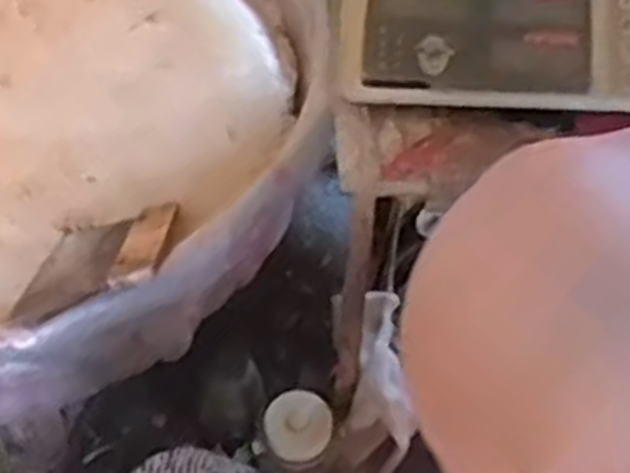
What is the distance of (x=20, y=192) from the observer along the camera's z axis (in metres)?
0.950

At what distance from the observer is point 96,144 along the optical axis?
0.988 m

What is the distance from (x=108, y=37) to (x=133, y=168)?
18.5 centimetres

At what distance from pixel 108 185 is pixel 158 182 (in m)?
0.047

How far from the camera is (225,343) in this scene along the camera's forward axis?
1.010 meters

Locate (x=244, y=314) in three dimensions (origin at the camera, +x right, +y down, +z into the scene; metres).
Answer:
(-0.087, 0.096, 1.252)

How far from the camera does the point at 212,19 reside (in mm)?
1080

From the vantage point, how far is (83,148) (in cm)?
98.5

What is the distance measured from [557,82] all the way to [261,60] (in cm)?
42.6

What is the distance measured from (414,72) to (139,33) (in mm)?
458

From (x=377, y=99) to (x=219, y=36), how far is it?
41.1 centimetres

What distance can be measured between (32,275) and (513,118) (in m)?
0.422

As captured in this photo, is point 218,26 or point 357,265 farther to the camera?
point 218,26

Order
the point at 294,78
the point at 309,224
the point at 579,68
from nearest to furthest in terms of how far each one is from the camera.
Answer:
1. the point at 579,68
2. the point at 294,78
3. the point at 309,224

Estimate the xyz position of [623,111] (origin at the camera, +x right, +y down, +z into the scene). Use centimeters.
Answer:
(22.1, -9.0, 69.3)

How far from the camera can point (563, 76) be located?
697mm

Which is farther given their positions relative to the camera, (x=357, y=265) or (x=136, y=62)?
(x=136, y=62)

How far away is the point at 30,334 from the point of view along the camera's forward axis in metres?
0.735

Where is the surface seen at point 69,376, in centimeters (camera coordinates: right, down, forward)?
(-19.4, 11.0, 81.3)

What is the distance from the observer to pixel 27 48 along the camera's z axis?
1.060m

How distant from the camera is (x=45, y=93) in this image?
102.4cm

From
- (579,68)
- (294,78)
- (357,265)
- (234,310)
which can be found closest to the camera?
(579,68)

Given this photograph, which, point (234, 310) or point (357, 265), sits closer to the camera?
point (357, 265)
